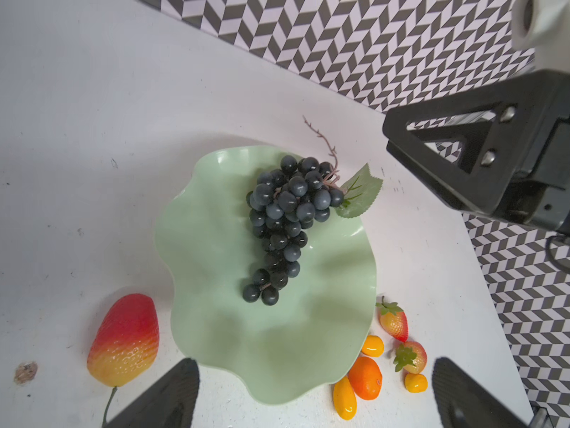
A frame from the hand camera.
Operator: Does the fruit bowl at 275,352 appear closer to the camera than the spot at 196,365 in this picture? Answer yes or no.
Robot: No
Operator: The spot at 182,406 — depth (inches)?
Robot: About 3.4 inches
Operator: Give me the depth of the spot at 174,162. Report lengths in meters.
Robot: About 0.258 meters
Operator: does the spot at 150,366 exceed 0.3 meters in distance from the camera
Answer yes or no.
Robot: No
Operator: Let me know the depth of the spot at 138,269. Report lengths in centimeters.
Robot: About 20.8 centimeters
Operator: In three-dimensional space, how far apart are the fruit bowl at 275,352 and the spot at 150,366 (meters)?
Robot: About 0.101 meters
